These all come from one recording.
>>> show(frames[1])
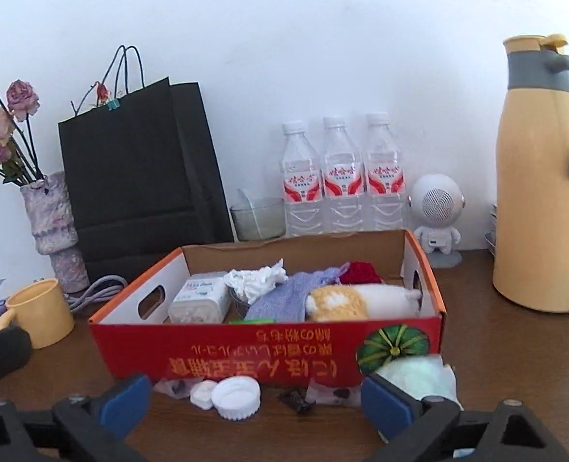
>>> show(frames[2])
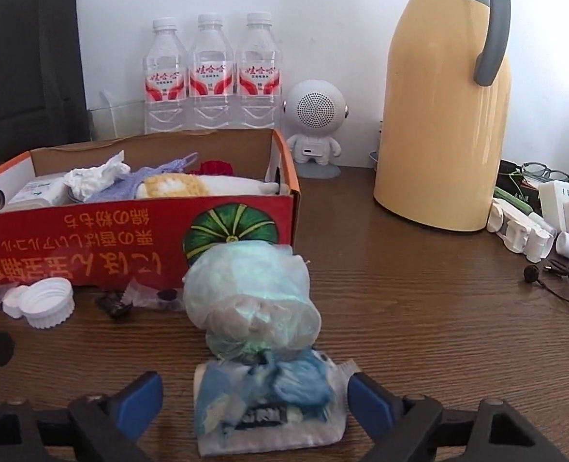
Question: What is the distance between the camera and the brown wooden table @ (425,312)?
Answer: about 232 mm

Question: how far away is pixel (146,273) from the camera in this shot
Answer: about 226 mm

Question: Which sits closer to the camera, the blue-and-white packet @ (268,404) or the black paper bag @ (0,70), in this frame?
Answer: the blue-and-white packet

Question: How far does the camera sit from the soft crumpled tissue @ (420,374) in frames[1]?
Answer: about 206 mm

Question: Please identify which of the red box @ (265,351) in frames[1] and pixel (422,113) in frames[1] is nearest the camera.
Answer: the red box @ (265,351) in frames[1]

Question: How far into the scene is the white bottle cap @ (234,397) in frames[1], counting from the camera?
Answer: about 270 mm

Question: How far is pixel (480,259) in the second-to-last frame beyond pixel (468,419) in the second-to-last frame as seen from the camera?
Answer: about 438 mm

